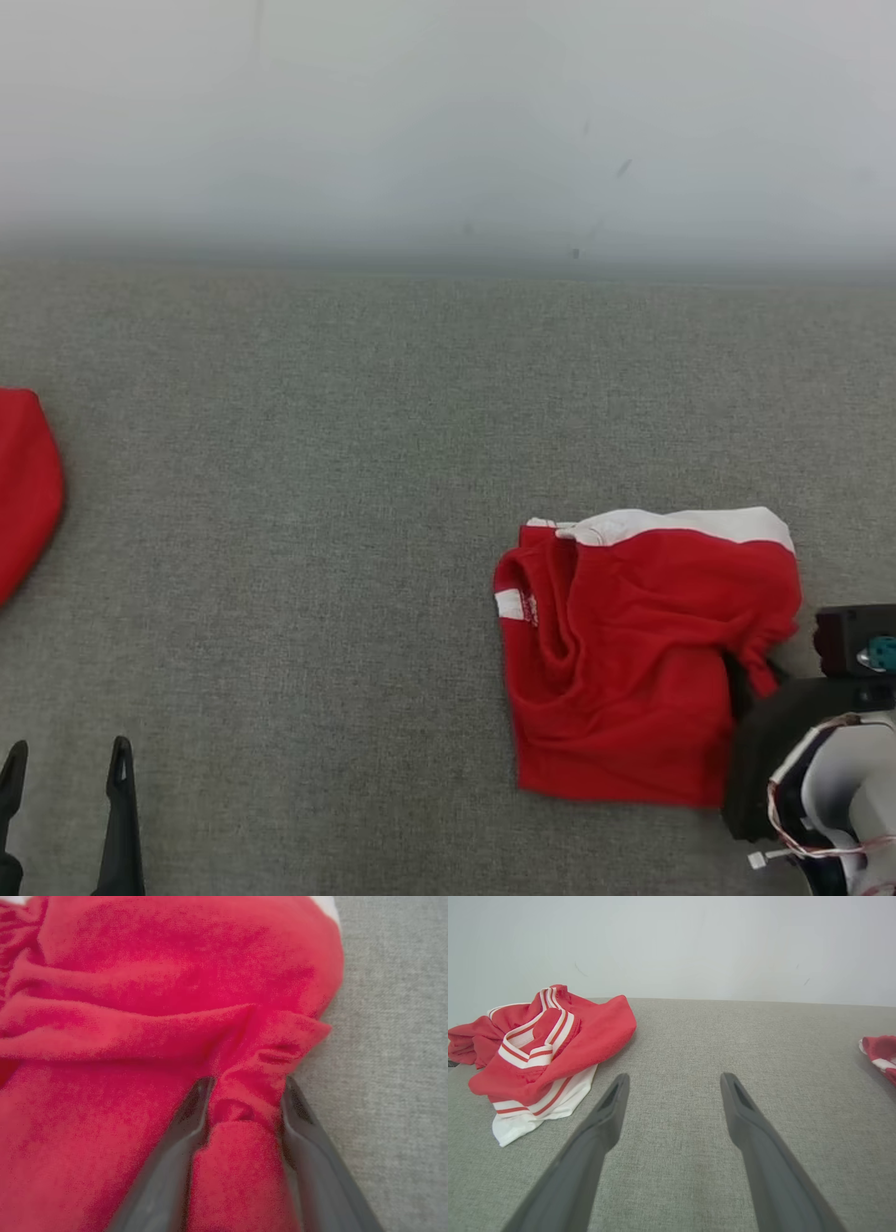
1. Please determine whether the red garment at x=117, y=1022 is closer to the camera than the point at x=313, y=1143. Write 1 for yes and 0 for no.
0
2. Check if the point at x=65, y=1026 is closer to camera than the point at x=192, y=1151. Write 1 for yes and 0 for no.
0
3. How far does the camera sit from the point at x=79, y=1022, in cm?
10.3
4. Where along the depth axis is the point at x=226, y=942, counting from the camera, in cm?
9.6
